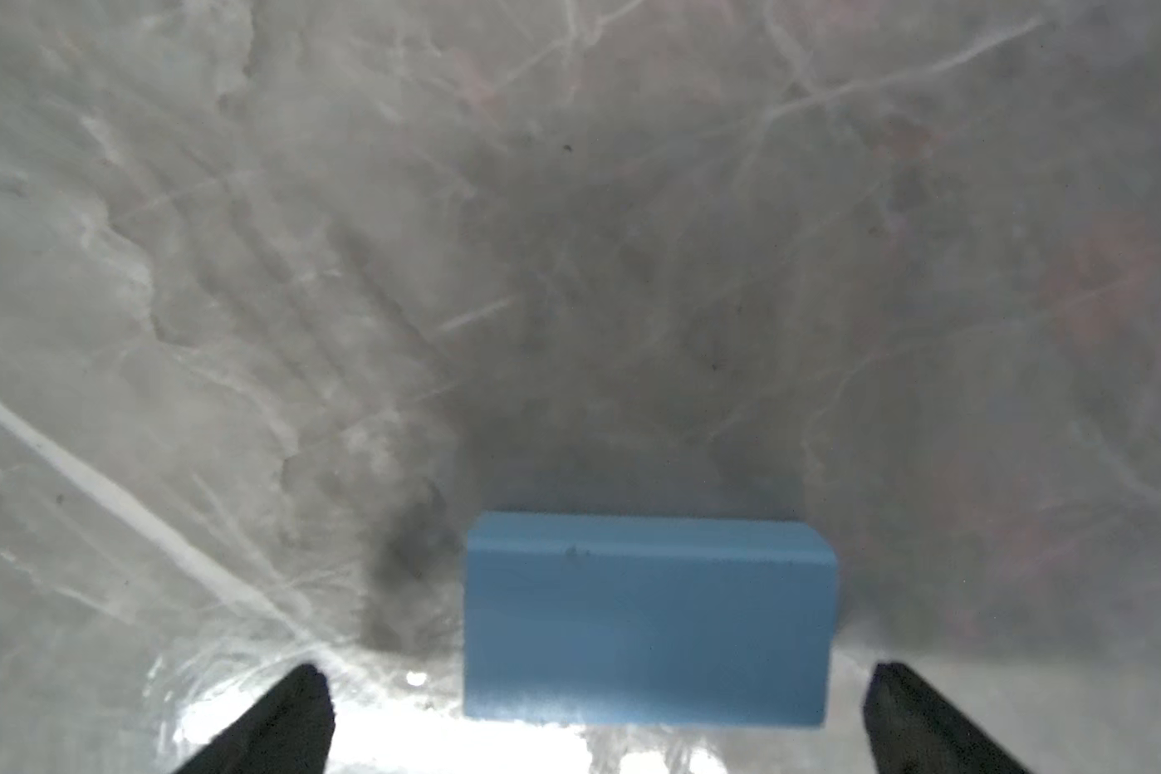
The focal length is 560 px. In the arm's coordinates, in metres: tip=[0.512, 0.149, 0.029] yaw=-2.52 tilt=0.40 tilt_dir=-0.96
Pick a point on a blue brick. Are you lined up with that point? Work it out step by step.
Blue brick: at (647, 624)
Going straight down, the gripper lands at: (574, 702)
Error right in the picture ≈ 0.011 m
Error up in the picture ≈ 0.015 m
Picture right, in the arm's axes = (cos(yaw), sin(yaw)) = (cos(-2.52), sin(-2.52)) = (-0.813, -0.582)
Picture up, in the arm's axes = (-sin(yaw), cos(yaw)) = (0.582, -0.813)
Move = error right × picture right + error up × picture up = 0.011 × (-0.813, -0.582) + 0.015 × (0.582, -0.813) = (0.000, -0.019) m
Target = tip + move = (0.512, 0.149) + (0.000, -0.019) = (0.512, 0.130) m
Distance to move = √(0.000² + (-0.019)²) = 0.019 m
Lined up (within 0.02 m)? 0.019 < 0.02, so yes
